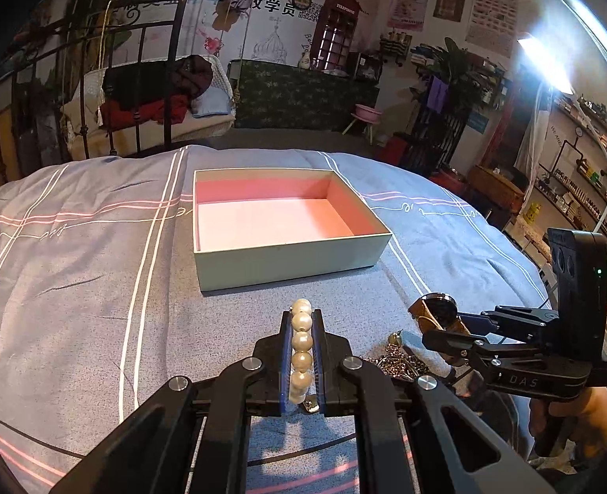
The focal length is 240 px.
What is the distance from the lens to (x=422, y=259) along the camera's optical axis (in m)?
0.310

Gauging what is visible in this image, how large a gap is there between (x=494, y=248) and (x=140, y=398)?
2.007 ft

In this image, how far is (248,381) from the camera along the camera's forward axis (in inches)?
2.56

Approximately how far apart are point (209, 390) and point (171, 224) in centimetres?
26.7

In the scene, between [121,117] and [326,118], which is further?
[326,118]

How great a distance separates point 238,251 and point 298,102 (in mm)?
2666

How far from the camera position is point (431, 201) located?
1.558 ft

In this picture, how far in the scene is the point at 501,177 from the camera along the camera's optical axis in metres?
1.463

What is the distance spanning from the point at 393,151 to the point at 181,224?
215.8 centimetres

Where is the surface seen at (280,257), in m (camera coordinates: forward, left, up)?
(0.210, 0.020, -0.009)

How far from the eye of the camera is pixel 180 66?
1.181 meters

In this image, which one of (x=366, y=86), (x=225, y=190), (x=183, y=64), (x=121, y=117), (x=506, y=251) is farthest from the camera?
(x=366, y=86)

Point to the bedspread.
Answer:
[87,265]

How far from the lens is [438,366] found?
18.4 cm

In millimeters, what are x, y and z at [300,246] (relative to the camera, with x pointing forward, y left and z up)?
(211, 3, 0)

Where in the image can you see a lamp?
(546,61)

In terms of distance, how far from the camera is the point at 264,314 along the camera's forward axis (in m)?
0.199

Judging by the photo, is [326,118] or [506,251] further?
[326,118]

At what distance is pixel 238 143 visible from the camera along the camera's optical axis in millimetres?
1867
